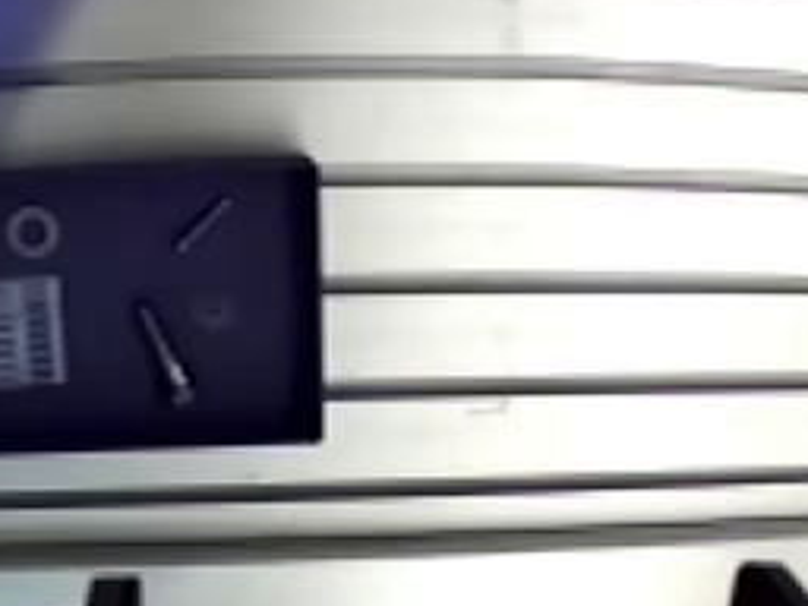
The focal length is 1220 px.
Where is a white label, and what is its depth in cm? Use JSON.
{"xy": [17, 301], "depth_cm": 54.1}
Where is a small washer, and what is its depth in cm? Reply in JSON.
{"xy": [33, 222], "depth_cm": 52.8}
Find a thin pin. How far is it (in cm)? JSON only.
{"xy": [222, 203], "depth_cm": 52.6}
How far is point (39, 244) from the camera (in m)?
0.532
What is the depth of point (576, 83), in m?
0.515
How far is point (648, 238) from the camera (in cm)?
53.9
